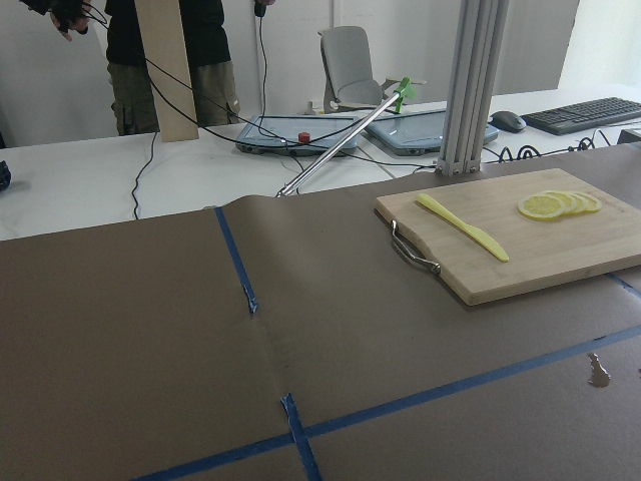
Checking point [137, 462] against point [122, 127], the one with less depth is point [137, 462].
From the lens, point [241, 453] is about 0.35 metres away.
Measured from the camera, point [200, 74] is 1.49 metres away.
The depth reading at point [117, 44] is 1.41 metres.
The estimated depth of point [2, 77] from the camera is 2.08 metres.
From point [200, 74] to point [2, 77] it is 1.21 metres.
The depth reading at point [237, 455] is 0.35 metres.
